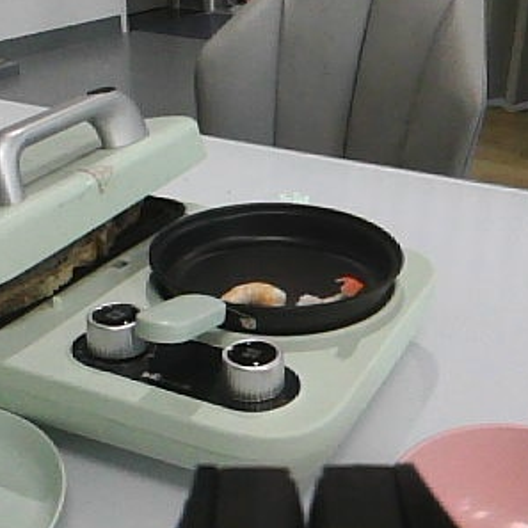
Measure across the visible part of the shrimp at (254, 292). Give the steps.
True size ≈ 3.9 cm
Edges: (225, 291), (285, 295)
Apparent size = √((285 − 225)² + (295 − 291)²) = 60 px
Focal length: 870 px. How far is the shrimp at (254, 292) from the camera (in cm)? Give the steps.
Distance from the camera = focal length × true size / apparent size = 870 × 3.9 / 60 = 56.5 cm
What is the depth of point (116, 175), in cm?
55.2
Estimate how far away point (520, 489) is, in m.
0.431
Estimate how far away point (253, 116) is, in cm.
144.4
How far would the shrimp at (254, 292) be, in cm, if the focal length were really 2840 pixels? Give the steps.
Distance from the camera = focal length × true size / apparent size = 2840 × 3.9 / 60 = 184.6 cm
